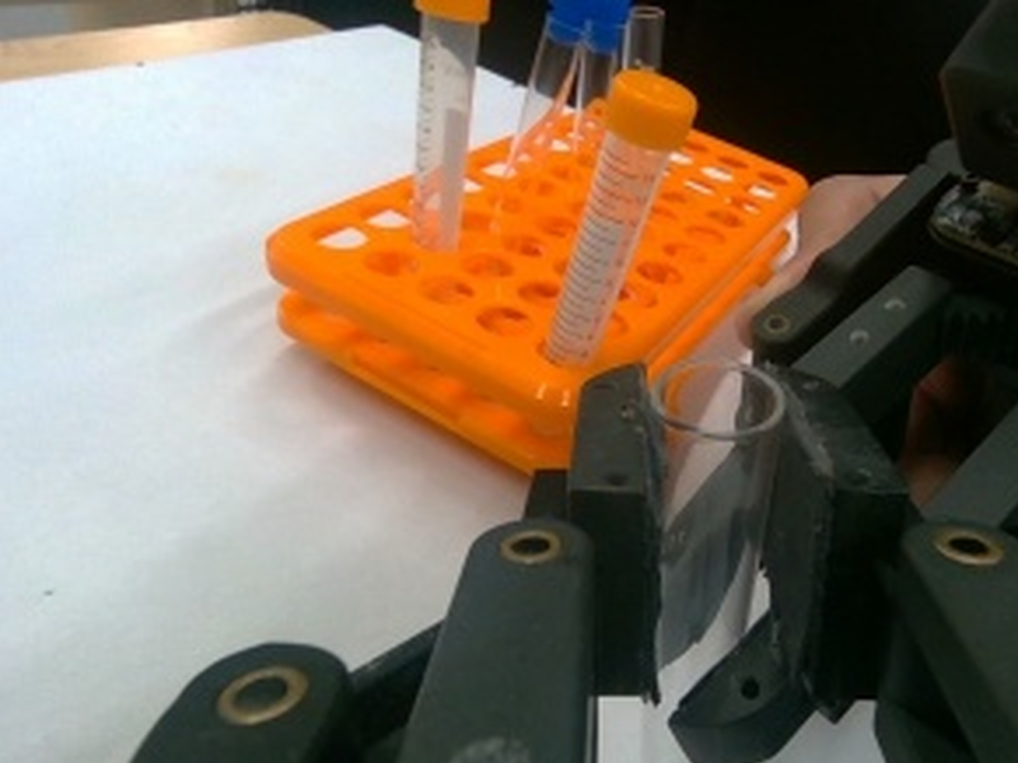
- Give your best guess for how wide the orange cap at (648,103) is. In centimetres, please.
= 2.0
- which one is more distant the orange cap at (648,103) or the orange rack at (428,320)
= orange rack
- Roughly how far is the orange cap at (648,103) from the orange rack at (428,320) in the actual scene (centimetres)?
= 9.4
